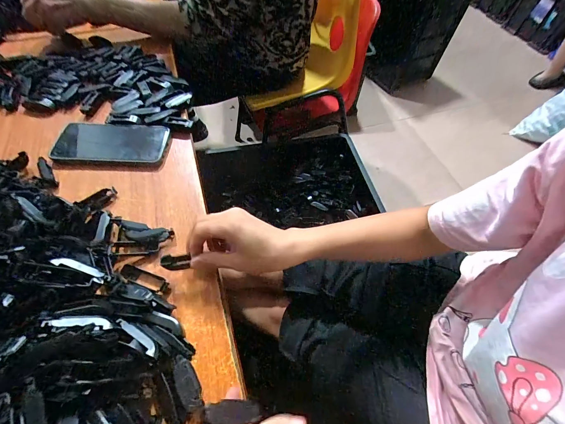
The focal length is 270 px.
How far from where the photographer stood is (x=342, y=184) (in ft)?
2.703

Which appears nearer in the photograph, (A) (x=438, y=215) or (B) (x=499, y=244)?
(B) (x=499, y=244)

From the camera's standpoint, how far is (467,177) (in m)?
1.306

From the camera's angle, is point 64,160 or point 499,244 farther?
point 64,160

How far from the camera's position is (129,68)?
0.516 meters

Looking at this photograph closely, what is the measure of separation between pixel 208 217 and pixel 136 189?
0.161 m

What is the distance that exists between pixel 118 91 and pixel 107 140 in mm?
117

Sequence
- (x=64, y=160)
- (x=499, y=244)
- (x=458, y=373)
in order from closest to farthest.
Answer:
(x=499, y=244) → (x=458, y=373) → (x=64, y=160)

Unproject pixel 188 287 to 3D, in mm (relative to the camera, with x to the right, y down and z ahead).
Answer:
(-109, 87, 316)

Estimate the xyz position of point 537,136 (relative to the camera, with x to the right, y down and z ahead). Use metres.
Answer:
(1.223, -0.363, 1.312)

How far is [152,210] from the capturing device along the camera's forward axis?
1.231ft

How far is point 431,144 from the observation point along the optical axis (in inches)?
52.59

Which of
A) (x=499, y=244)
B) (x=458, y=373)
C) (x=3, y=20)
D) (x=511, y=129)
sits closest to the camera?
(x=499, y=244)

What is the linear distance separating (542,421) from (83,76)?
2.453 ft

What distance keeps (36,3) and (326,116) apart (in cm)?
71.2

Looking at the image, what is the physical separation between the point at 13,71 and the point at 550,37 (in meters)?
2.901

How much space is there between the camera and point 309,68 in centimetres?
83.9

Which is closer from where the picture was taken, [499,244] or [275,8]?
[499,244]

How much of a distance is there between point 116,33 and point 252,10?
0.298 meters

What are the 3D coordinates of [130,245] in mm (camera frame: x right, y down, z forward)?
(-185, 41, 334)

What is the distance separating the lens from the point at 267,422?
214mm

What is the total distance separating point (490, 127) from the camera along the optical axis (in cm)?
136.8

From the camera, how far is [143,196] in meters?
0.386
